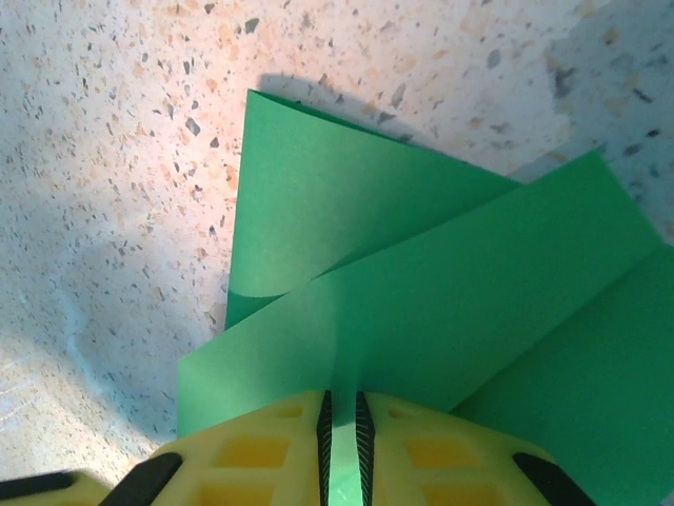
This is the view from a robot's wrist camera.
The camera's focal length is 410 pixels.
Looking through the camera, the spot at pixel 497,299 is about 67 millimetres away.
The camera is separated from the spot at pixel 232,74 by 85 millimetres.
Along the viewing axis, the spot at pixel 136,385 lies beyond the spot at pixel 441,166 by 93 millimetres.
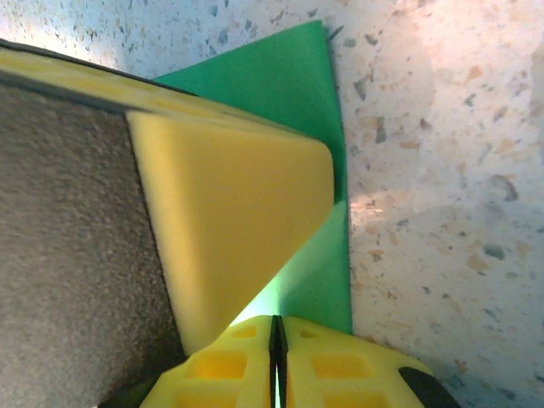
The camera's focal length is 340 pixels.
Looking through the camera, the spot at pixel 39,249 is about 38 millimetres away.
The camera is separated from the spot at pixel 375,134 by 63 millimetres.
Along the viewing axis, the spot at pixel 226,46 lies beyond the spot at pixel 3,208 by 48 millimetres.
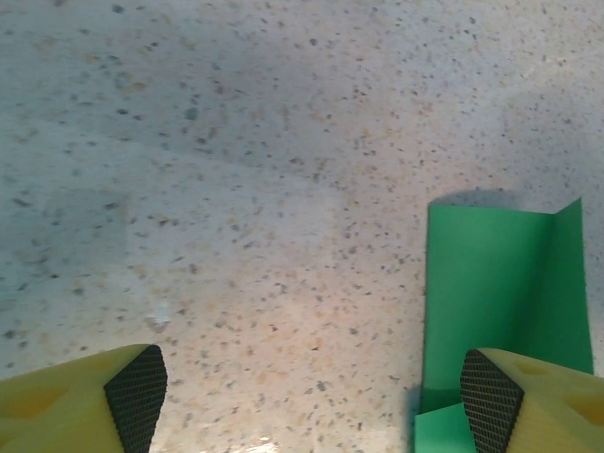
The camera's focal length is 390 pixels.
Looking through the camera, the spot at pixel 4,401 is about 69 millimetres away.
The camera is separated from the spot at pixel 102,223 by 123 millimetres.
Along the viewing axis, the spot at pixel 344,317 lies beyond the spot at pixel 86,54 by 47 millimetres.
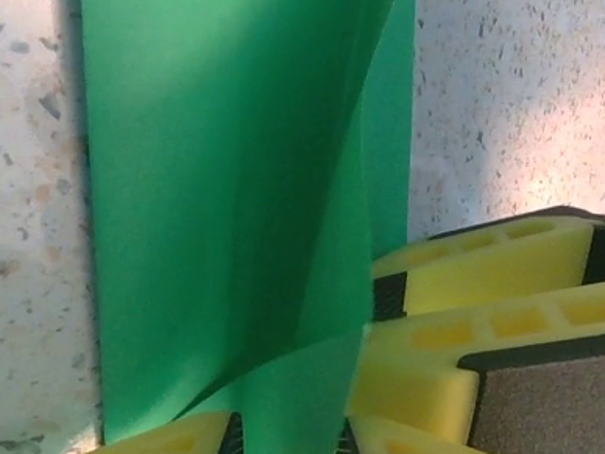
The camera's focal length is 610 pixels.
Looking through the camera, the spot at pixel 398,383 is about 92 millimetres away.
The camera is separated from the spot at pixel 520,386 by 84 millimetres.
